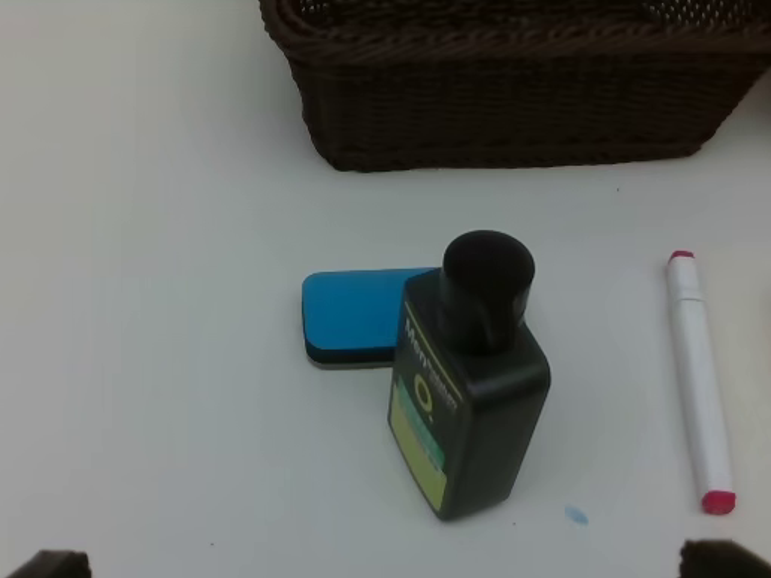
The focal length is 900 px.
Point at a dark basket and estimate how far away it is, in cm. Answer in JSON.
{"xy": [529, 94], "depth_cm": 47.7}
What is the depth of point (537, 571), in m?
0.391
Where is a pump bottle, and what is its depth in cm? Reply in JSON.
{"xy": [471, 395], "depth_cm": 32.2}
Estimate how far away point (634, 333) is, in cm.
47.0
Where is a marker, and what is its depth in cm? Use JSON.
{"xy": [698, 378], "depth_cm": 43.7}
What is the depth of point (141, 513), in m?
0.395
